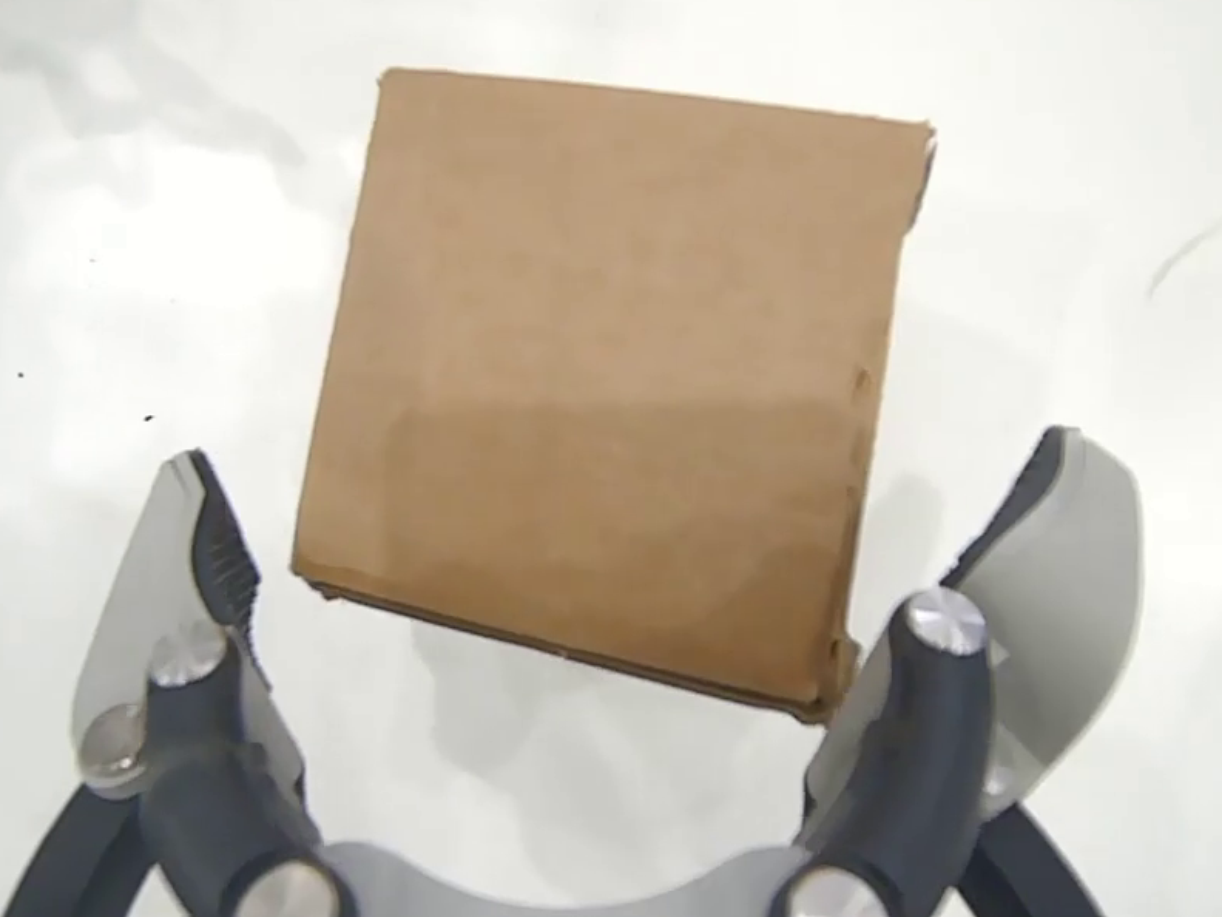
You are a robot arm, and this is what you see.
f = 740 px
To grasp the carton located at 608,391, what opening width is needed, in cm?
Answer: 7.6
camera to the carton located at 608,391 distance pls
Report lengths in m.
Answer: 0.101
